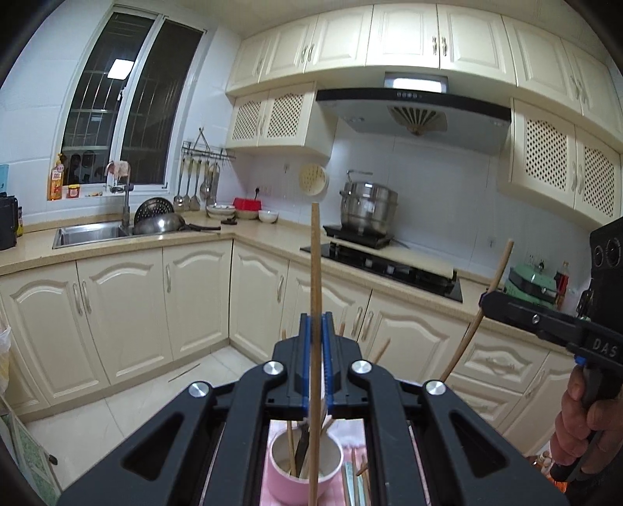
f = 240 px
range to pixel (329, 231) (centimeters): 112.6
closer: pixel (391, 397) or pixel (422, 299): pixel (391, 397)
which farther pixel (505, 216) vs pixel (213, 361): pixel (213, 361)
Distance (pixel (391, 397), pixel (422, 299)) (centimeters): 82.5
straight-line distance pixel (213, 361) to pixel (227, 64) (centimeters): 214.9
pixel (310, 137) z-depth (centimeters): 127.5
